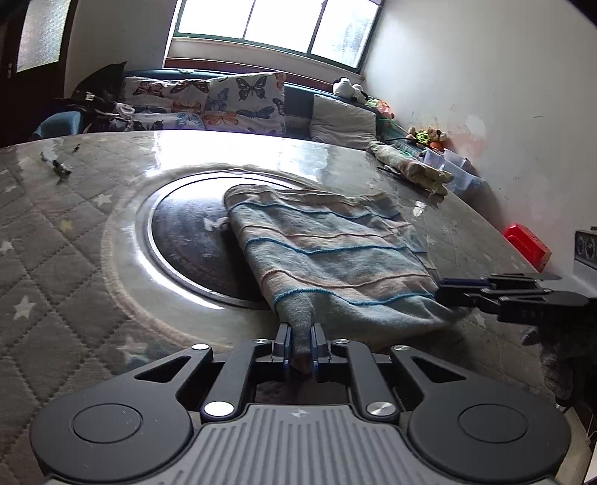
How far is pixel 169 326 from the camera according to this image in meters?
0.17

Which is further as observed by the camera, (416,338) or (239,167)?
(239,167)

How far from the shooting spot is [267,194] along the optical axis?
279 millimetres

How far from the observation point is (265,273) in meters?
0.18

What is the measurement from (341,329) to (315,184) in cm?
30.2

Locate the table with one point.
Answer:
(56, 231)

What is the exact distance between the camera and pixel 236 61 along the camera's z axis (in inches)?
80.51

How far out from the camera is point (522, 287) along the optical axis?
213 millimetres

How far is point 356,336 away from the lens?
0.559 feet

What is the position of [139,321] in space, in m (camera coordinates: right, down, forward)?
(-0.109, 0.040, 0.162)

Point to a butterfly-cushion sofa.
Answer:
(209, 105)

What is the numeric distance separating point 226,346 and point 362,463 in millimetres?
137

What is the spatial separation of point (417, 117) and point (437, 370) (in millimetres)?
2627

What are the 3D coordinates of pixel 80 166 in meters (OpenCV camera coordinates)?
(-0.325, -0.141, 0.295)

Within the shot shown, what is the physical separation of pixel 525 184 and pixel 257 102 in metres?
1.93

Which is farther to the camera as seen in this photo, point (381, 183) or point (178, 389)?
point (381, 183)

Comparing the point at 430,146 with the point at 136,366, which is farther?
the point at 430,146

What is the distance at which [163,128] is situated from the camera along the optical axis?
52.83 inches

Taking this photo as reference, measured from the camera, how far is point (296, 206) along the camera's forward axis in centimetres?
28.4
